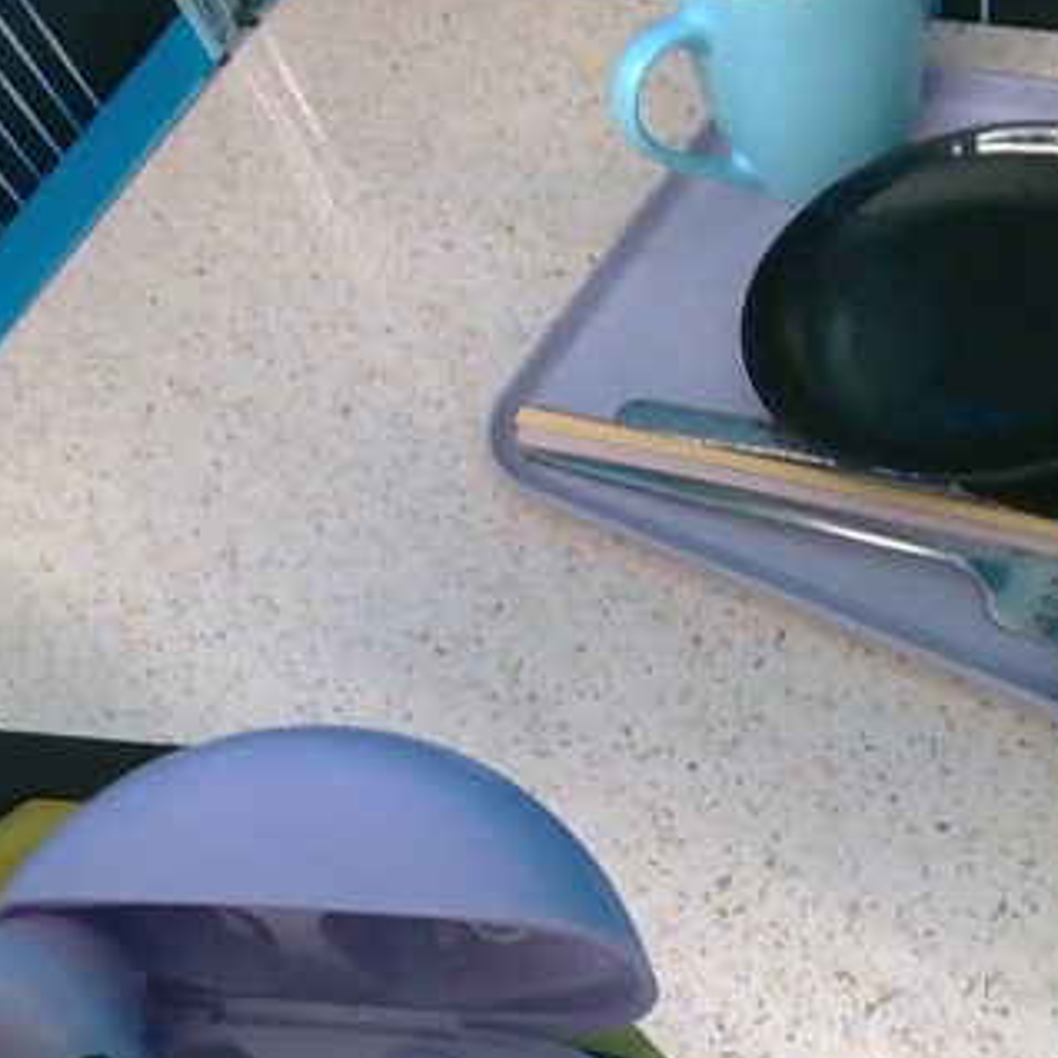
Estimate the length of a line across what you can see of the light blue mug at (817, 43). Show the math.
True span ≈ 10.0 cm
Opposite edges: (633, 43), (926, 43)
Span in pixels = 926 - 633 = 293 px
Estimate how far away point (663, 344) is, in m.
0.482
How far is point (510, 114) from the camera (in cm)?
58.4
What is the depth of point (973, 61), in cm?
49.2
